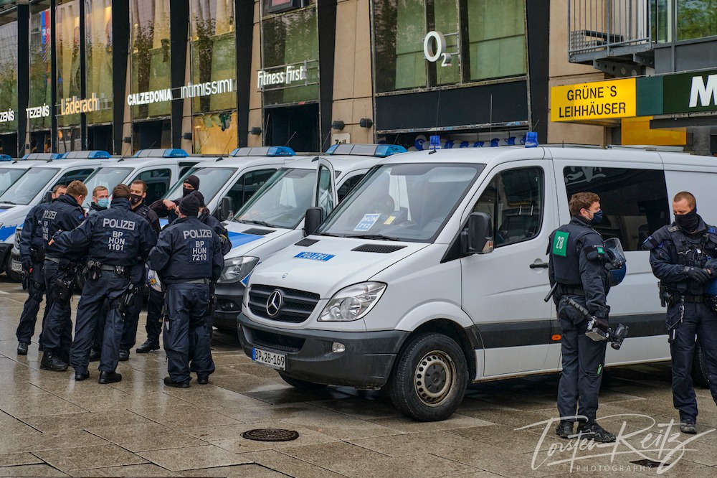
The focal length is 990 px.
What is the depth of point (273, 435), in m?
6.809
